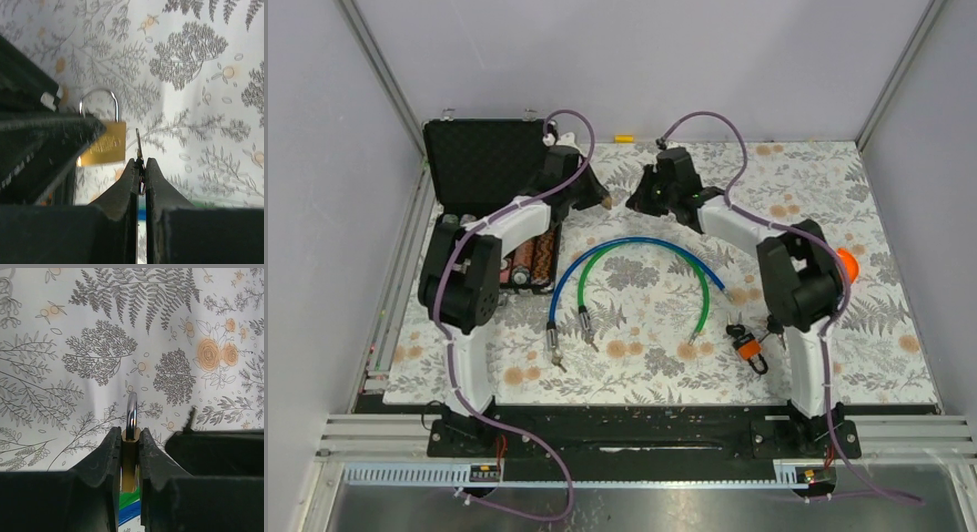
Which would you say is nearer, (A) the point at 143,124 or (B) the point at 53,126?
(B) the point at 53,126

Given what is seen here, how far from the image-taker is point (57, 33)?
32.5 cm

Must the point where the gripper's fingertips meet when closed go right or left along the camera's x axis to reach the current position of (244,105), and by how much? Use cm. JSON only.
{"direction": "right", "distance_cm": 8.3}

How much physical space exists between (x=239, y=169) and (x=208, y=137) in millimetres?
37

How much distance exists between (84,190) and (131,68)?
0.535 feet

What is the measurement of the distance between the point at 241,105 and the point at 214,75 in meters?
0.034

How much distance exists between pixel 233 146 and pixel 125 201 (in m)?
0.140

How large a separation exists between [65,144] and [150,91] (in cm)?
11.4

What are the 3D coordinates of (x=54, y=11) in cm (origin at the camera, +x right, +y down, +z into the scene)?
(-10.4, -16.3, 32.7)

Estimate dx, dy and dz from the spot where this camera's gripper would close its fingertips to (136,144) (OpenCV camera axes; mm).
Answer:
(-2, -6, 103)

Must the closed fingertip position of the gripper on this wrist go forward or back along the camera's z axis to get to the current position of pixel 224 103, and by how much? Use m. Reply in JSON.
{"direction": "forward", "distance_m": 0.045}

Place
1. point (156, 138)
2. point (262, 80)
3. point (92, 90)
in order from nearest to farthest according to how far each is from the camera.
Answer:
point (262, 80) < point (156, 138) < point (92, 90)

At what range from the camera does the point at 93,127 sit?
6.38 inches

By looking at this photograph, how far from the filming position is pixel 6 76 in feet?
0.751

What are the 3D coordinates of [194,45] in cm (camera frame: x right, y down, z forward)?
(5.5, -7.6, 20.8)

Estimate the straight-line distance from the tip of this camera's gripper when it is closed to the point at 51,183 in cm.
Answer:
5.8

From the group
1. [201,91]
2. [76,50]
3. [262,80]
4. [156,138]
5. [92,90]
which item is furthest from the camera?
[76,50]

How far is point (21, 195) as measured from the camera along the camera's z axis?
0.468 ft

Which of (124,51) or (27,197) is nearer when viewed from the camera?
(27,197)

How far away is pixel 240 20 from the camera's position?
0.183m

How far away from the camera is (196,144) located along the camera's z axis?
21.1 cm

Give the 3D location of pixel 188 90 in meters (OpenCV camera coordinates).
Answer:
(0.052, -0.037, 0.213)

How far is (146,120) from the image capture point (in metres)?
0.243

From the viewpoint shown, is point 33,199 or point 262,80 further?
point 262,80

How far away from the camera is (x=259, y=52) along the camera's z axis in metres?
0.176

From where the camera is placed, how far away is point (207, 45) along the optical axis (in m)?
0.201

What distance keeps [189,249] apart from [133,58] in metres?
0.238
